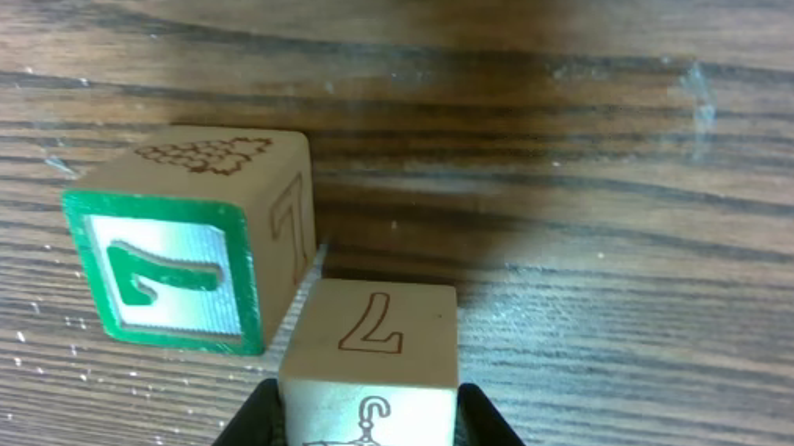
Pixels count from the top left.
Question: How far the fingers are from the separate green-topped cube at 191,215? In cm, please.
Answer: It measures 5.1 centimeters.

